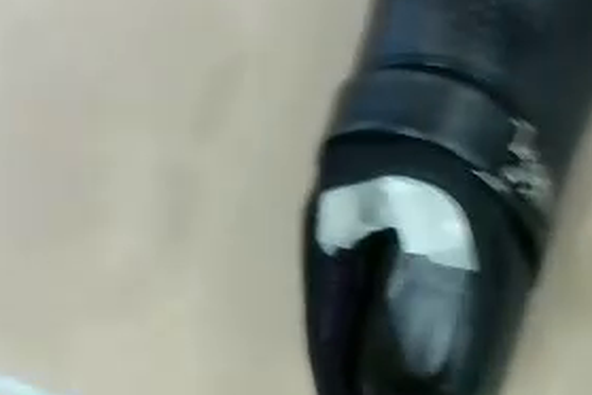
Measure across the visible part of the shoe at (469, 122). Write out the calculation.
Actual size ≈ 7.6 cm
Endpoints: (345, 89), (574, 151)
Size in pixels = sqrt((574 - 345)^2 + (151 - 89)^2) = 237 px
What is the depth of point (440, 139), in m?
0.211
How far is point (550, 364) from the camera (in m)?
0.318
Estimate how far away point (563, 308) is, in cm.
30.8
